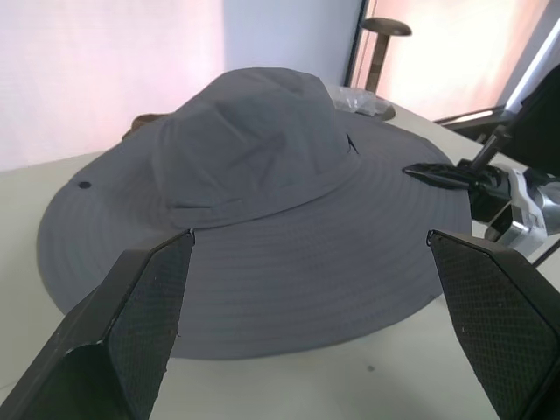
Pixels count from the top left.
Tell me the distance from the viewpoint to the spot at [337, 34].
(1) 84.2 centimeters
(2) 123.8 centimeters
1
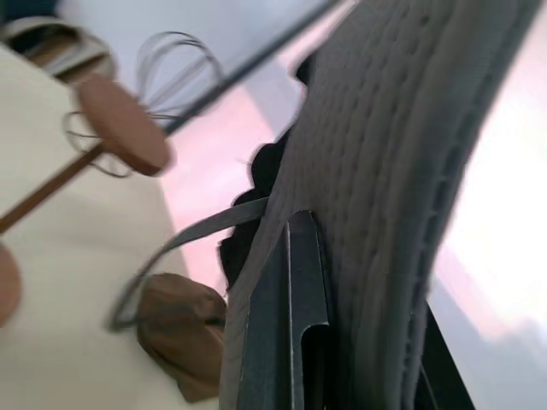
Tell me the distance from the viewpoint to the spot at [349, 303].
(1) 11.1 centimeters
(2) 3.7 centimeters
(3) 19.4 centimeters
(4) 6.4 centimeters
4
